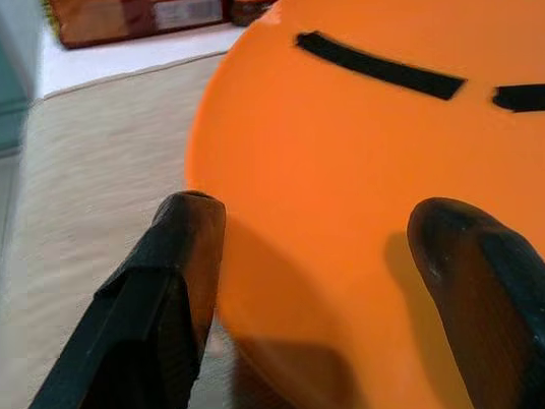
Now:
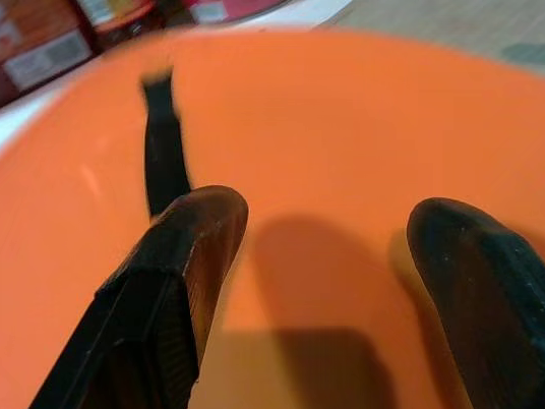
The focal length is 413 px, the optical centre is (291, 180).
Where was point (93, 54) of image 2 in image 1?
[223, 20]
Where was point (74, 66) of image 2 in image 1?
[205, 24]
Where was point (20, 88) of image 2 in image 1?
[158, 27]
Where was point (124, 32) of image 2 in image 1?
[255, 7]
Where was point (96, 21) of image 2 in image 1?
out of view
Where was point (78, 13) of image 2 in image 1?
out of view
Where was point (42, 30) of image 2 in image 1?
out of view
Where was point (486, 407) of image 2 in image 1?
on the gripper
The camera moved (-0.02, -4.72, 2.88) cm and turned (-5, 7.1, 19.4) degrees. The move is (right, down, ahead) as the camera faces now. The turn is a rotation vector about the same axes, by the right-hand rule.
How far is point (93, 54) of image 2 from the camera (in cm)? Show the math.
Same point in image 1: (223, 20)
Lens distortion: small
Corrected for the turn = (223, 20) rotated by (5, -7.1, -19.4) degrees = (106, 14)
Parallax in y = 14 - 54 = -40 px
Pixels from centre = 14 - 180 = -166 px
Depth = (focal length * move down - pixels from centre * move ahead) / parallax = (413 * (-4.72) - (-166) * 2.88) / (-40) = (-1949.36 - (-478.08)) / (-40) = -1471.28 / (-40) = 36.8 cm
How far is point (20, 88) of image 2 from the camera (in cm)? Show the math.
Same point in image 1: (158, 27)
Lens distortion: small
Corrected for the turn = (158, 27) rotated by (5, -7.1, -19.4) degrees = (39, 43)
Parallax in y = 43 - 88 = -45 px
Pixels from centre = 43 - 180 = -137 px
Depth = (focal length * move down - pixels from centre * move ahead) / parallax = (413 * (-4.72) - (-137) * 2.88) / (-45) = (-1949.36 - (-394.56)) / (-45) = -1554.8 / (-45) = 34.6 cm
